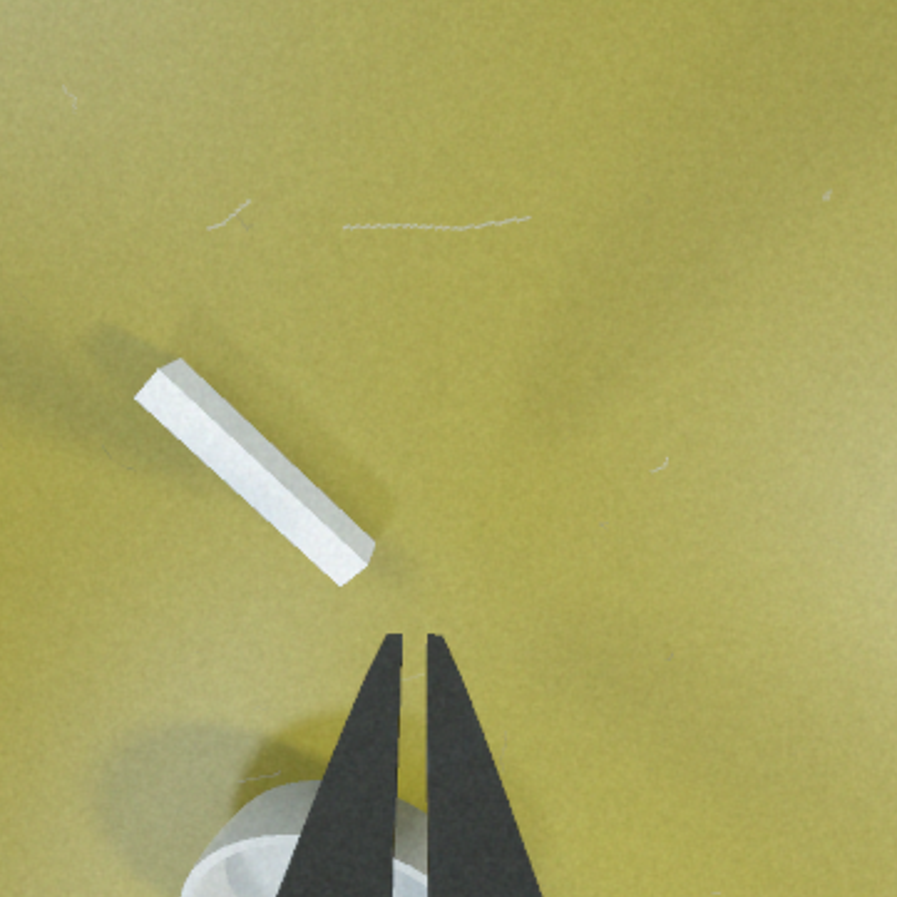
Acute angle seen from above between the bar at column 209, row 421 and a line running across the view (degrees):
47
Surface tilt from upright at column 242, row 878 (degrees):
89
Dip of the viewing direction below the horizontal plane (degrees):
68
